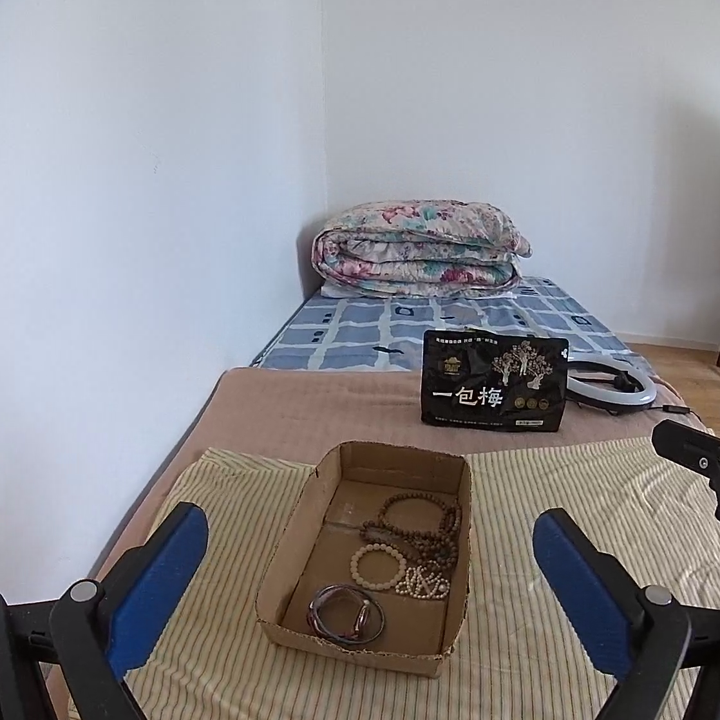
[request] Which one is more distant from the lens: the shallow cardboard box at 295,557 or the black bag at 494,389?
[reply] The black bag
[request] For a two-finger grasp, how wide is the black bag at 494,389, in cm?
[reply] 15.2 centimetres
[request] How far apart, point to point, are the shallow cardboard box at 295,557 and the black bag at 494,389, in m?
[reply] 0.391 metres
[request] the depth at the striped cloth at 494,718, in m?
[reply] 0.240 metres
